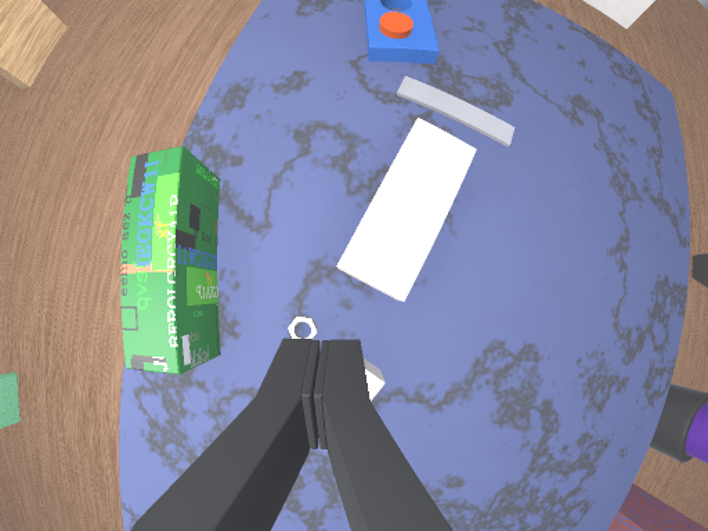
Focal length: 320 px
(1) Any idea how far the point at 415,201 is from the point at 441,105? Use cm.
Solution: 9.0 centimetres
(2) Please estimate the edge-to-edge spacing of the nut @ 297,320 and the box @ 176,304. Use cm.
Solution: 5.0 centimetres
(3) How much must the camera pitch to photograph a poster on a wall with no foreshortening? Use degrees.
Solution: 85 deg
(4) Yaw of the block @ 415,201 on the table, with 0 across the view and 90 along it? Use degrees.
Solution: 62 deg
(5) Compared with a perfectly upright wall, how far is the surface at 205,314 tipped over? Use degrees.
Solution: 0 deg
